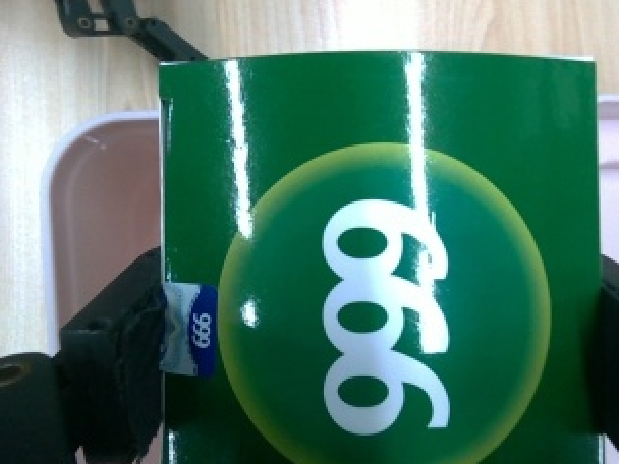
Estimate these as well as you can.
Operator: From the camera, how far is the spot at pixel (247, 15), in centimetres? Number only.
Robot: 28.2
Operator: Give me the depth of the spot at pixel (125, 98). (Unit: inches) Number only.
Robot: 10.7
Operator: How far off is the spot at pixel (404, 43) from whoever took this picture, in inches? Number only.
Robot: 11.1
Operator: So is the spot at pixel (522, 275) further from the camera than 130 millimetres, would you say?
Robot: No
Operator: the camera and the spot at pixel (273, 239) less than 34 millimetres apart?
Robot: No
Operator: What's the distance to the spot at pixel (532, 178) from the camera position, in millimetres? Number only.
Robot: 73
